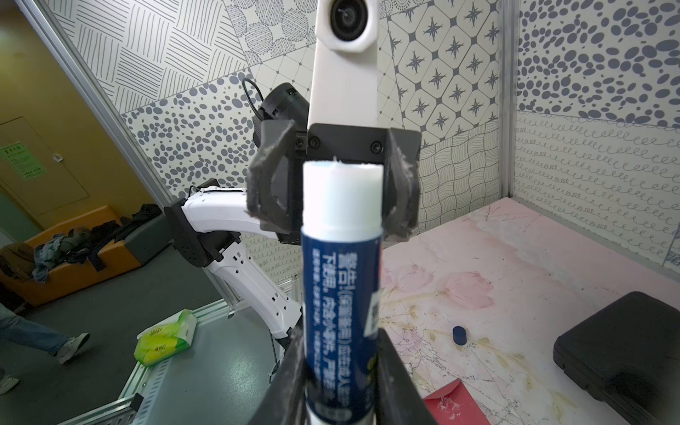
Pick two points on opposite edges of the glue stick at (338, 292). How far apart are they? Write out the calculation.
Physical span ≈ 2.0 cm
Endpoints: (305, 292), (378, 293)
Span in the image = √((378 − 305)² + (293 − 292)²) = 73 px
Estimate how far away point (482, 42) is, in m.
0.65
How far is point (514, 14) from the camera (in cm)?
61.2
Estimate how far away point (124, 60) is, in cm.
50.9
